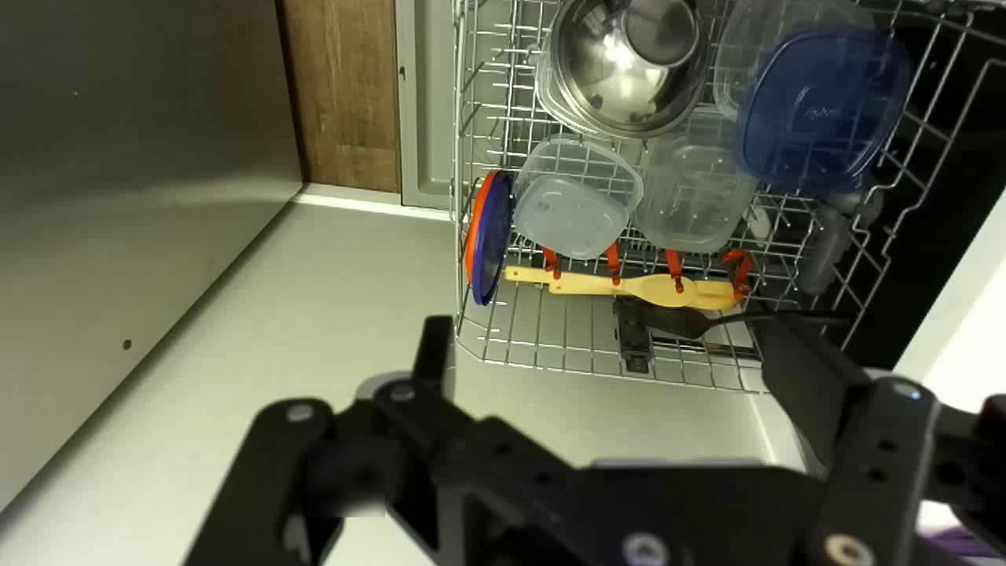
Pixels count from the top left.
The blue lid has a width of 15.9 centimetres.
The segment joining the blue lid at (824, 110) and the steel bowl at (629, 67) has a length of 21.9 centimetres.
